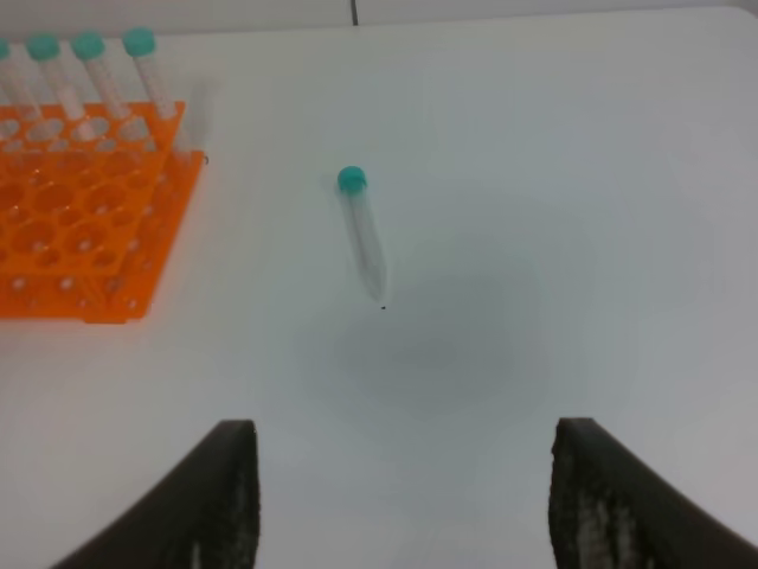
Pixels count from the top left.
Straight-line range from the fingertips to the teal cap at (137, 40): 43.9 cm.
